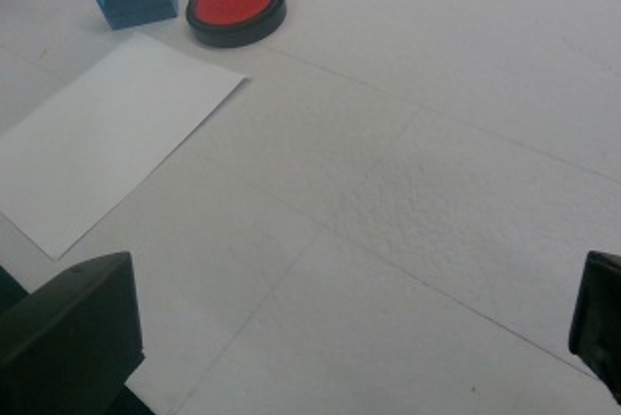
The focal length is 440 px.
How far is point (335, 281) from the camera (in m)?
0.19
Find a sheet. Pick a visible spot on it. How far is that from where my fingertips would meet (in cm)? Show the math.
Where the fingertips would meet: at (348, 265), depth: about 11.2 cm
Sheet: at (99, 135), depth: about 26.1 cm
Ahead = object depth - fingertip depth = 26.1 - 11.2 = 14.9 cm
Right of the fingertips: about -13.8 cm
Down from the fingertips: about -6.9 cm
Straight-line distance = sqrt(ahead^2 + right^2 + down^2) = sqrt(14.9^2 + (-13.8)^2 + (-6.9)^2) = 21.4 cm
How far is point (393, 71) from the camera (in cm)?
25.6
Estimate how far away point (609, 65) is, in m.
0.24
